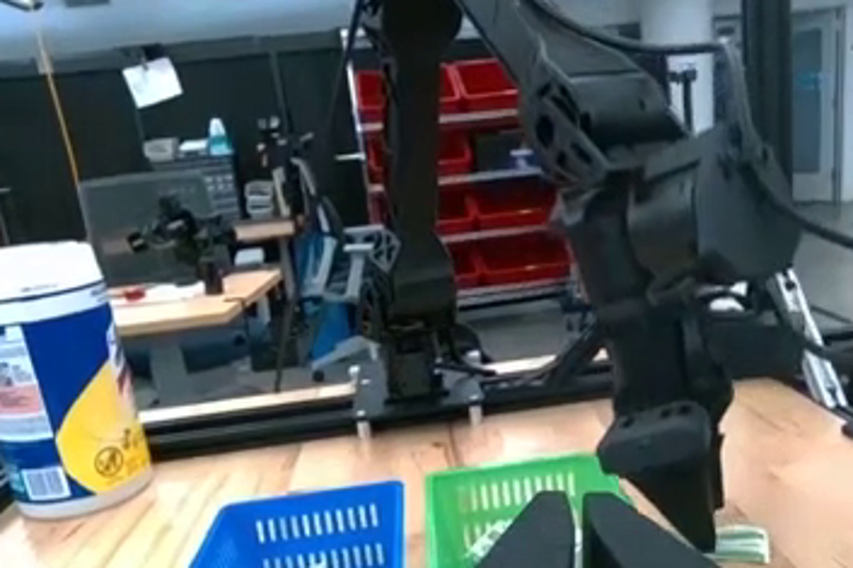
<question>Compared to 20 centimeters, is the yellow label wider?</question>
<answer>no</answer>
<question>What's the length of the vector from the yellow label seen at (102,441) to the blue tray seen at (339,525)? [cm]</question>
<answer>25.0 centimeters</answer>
